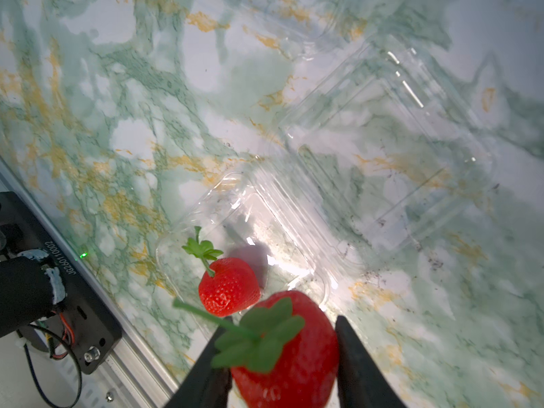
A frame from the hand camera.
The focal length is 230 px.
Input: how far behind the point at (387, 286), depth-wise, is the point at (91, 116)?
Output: ~59 mm
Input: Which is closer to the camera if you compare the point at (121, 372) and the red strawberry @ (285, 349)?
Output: the red strawberry @ (285, 349)
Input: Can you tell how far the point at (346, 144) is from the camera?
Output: ~150 mm
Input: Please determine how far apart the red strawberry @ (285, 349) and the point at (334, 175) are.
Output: ~111 mm
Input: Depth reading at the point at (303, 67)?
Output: ~152 mm
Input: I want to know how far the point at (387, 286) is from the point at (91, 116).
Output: ~281 mm
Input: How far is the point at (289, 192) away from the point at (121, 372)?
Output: ~257 mm
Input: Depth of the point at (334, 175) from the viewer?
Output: ~154 mm
